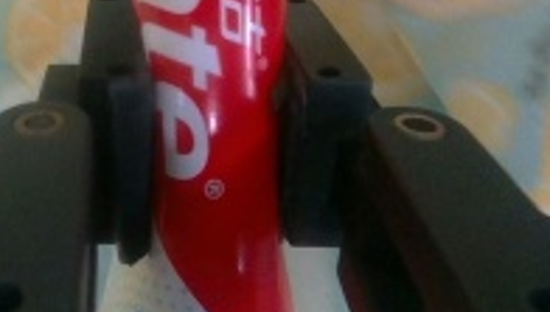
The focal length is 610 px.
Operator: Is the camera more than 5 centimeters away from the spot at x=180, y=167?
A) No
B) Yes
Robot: B
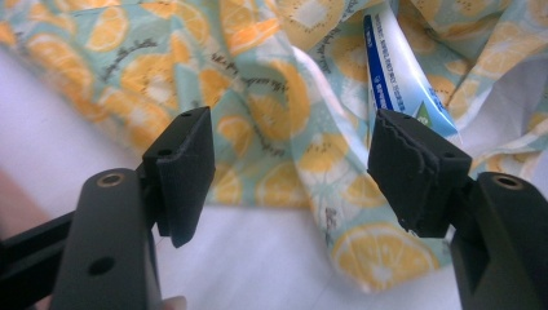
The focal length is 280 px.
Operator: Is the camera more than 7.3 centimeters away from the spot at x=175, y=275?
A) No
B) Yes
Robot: B
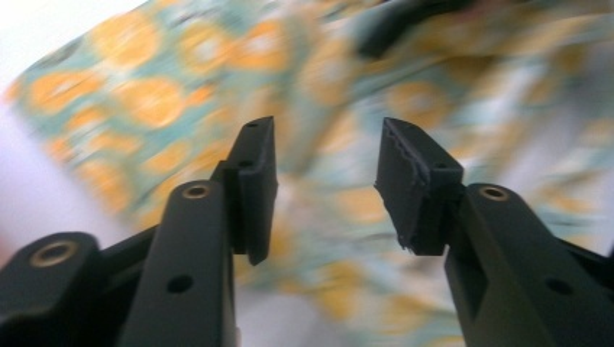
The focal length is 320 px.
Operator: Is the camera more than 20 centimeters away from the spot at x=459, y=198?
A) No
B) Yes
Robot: A
